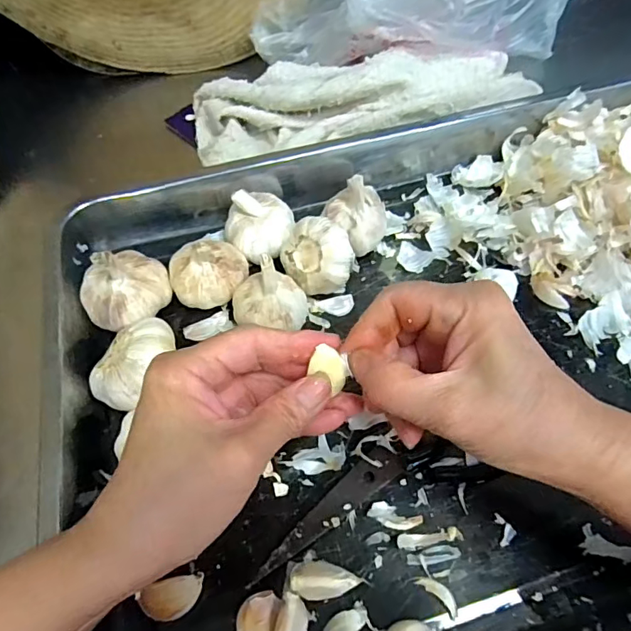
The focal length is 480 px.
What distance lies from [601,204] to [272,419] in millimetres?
340

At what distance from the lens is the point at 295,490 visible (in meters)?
0.306

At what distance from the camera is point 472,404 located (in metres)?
0.195

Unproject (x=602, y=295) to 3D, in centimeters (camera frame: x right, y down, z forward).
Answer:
(21.6, -1.5, 36.2)

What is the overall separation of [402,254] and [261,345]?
213 millimetres

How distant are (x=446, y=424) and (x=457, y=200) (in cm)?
27.3

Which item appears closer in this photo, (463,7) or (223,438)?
(223,438)

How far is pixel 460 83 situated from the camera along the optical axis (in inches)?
18.44

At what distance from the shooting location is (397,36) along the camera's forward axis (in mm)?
443

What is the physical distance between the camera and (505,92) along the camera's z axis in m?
0.466

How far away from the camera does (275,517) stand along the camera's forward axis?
0.978ft

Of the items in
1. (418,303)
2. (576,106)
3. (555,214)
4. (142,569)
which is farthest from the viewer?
(576,106)

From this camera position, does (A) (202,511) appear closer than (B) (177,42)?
Yes

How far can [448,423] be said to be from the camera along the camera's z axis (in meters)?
0.197

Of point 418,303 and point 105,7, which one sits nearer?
point 418,303

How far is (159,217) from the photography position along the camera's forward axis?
418 millimetres

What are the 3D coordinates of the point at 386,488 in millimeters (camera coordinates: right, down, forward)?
(45, 110, 304)

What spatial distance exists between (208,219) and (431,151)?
0.227m

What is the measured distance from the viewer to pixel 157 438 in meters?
0.194

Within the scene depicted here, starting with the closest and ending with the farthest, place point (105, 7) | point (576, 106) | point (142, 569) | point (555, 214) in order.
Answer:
point (142, 569), point (555, 214), point (576, 106), point (105, 7)

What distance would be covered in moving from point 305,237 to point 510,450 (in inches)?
8.54

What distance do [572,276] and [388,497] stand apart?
8.74 inches

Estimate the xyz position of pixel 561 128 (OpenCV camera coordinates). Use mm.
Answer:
(214, -163, 420)
